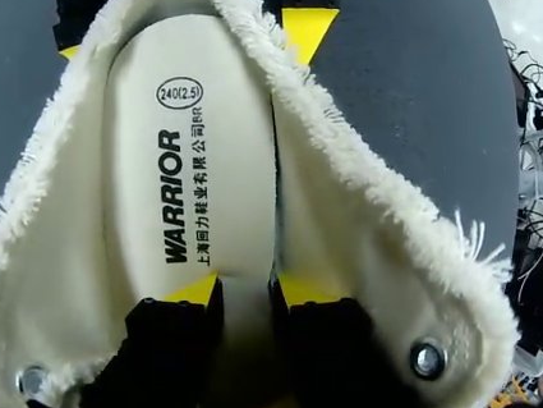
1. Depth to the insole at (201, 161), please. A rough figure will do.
8cm.
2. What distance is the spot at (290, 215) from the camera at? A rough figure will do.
8cm.
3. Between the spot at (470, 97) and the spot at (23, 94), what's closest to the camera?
The spot at (23, 94).
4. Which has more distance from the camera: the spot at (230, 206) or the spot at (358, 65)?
The spot at (358, 65).
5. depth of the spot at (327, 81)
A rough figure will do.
11cm.
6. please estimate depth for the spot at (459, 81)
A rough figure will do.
12cm.
